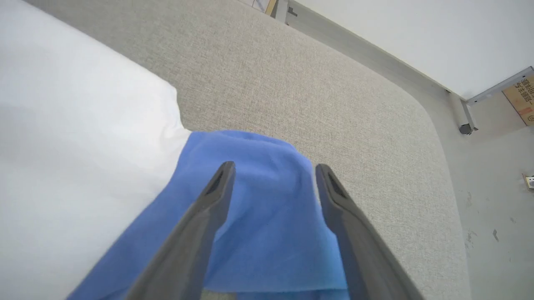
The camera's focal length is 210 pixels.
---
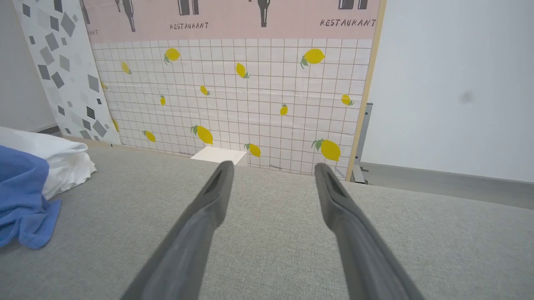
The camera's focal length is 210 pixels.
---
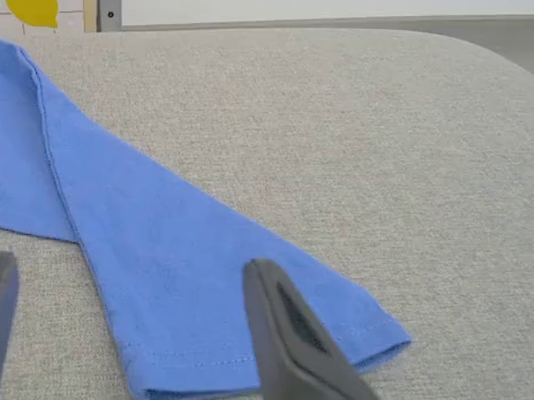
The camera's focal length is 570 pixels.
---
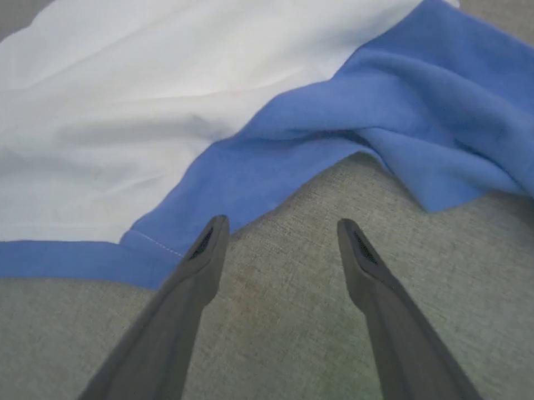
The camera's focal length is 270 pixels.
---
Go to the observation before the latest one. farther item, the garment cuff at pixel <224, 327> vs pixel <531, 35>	Pixel <531, 35>.
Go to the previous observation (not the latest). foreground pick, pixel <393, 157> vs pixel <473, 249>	Pixel <473, 249>.
